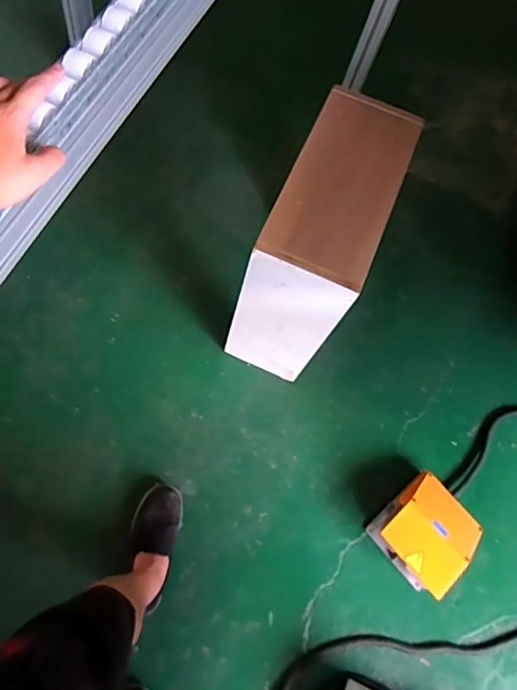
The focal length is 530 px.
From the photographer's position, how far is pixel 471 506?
1.315 m

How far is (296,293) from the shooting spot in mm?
968

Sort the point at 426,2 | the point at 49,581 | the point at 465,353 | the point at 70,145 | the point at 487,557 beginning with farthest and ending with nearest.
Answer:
the point at 426,2 → the point at 465,353 → the point at 487,557 → the point at 49,581 → the point at 70,145

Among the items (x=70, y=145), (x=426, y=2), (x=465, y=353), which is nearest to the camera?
(x=70, y=145)

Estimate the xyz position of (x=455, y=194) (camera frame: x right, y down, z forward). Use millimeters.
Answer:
(614, -472, 1704)

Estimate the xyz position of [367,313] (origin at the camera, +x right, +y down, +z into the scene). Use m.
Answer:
(0.290, -0.087, 1.464)

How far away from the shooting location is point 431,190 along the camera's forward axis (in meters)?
1.701

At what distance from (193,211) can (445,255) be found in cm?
73.0

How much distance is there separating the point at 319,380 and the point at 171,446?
1.323ft

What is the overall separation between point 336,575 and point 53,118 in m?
1.085

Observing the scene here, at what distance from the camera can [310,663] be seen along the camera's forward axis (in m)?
1.147

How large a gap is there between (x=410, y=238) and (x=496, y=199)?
0.331 meters

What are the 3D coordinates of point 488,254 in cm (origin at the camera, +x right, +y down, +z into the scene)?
(65.7, -26.2, 157.7)

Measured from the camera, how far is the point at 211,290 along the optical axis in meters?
1.409

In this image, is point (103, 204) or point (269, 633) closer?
point (269, 633)

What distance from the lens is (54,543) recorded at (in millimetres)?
1172

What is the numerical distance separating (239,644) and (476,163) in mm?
1536

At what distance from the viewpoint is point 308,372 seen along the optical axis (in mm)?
1371

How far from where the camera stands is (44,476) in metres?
1.218

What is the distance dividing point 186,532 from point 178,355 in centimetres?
41.7

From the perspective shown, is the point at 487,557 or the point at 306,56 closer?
the point at 487,557

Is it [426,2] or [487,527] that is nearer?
[487,527]

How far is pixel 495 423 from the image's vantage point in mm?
1386
